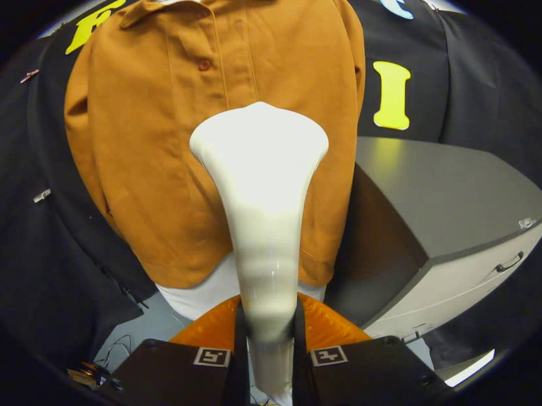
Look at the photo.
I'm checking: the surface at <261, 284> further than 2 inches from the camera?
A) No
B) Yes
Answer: B
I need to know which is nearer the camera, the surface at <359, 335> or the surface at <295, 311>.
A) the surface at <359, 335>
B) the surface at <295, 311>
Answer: A
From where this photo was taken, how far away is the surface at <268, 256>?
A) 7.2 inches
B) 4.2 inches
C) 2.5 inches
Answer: B
